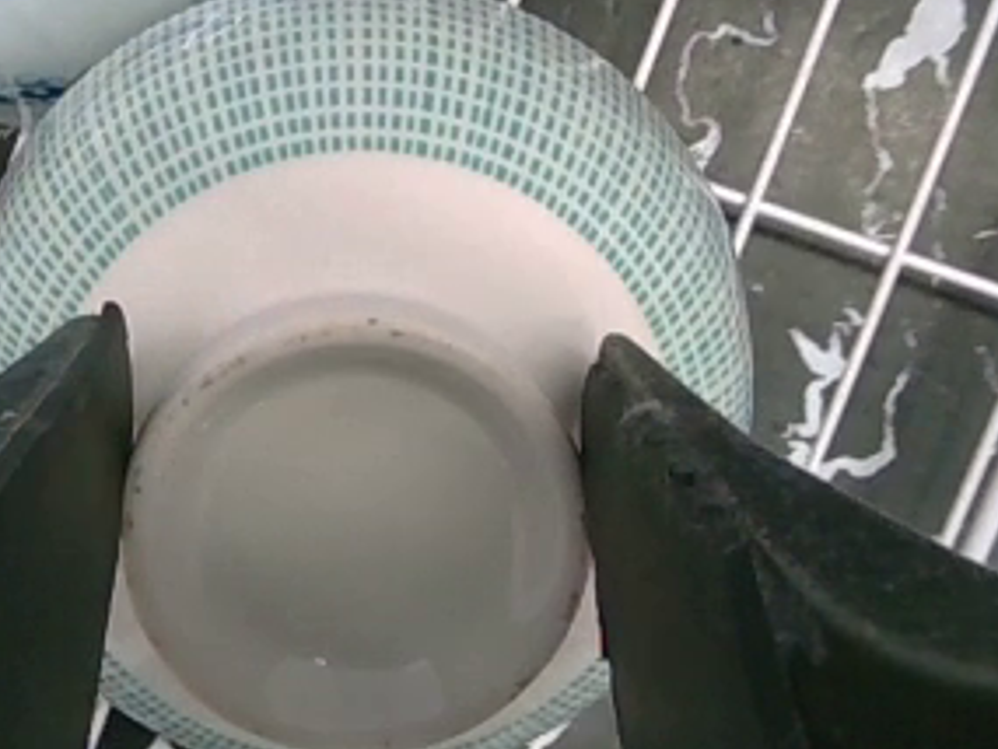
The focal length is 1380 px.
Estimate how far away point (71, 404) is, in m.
0.12
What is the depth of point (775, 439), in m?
0.28
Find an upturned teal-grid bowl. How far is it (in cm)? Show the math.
Pixel: (400, 127)
Edges: (193, 5), (548, 732)
Span in pixels = sqrt((548 - 193)^2 + (732 - 5)^2) = 809 px
Actual span ≈ 9.8 cm
Distance from the camera = focal length * actual span / span in pixels = 1380 * 9.8 / 809 = 16.7 cm
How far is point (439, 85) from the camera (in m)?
0.16
